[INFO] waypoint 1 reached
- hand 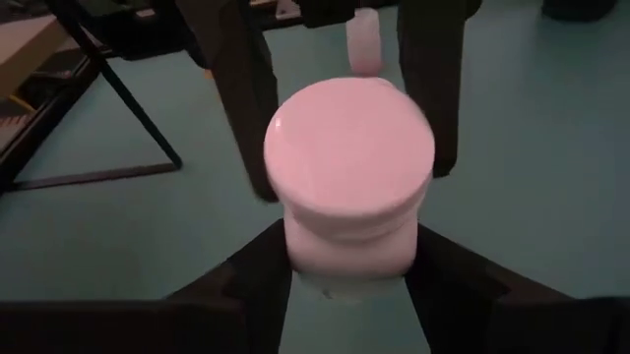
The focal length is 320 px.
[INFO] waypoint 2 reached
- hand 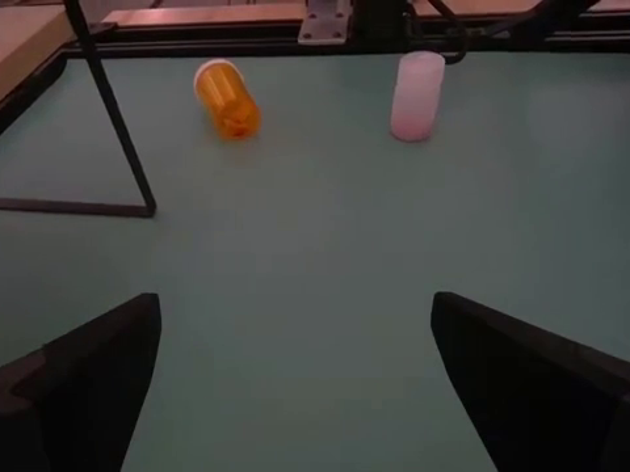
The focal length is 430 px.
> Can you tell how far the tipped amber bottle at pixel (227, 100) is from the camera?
Estimated at 35.1 cm.
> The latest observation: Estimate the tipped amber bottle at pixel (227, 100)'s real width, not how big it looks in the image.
About 3.9 cm across.
